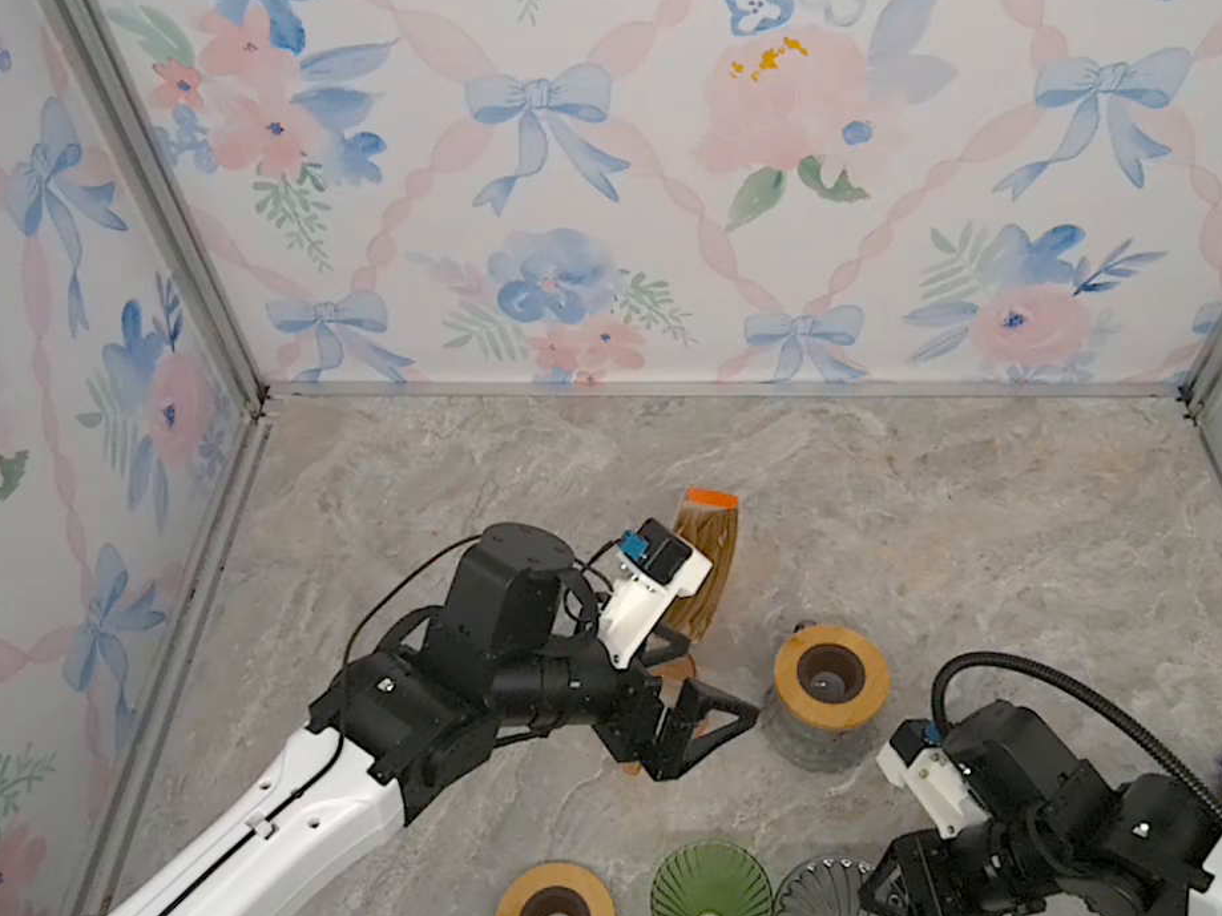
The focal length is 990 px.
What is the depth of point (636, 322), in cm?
121.8
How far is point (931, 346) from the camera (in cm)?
124.8
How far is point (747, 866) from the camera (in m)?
0.800
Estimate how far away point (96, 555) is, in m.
0.952
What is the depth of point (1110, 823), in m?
0.596
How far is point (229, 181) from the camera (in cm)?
105.3
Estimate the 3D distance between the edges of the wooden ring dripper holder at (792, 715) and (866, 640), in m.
0.096
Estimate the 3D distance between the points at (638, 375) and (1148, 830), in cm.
84.2
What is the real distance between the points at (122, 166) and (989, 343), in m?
0.991
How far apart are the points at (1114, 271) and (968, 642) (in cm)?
48.3
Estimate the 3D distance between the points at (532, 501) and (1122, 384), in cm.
77.8
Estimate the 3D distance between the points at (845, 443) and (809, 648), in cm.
38.0
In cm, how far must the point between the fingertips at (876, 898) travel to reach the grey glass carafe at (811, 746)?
14.8
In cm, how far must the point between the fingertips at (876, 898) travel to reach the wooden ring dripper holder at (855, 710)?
14.9
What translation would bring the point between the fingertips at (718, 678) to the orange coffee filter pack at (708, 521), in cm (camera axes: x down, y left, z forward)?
-10.6, -0.4, 29.0
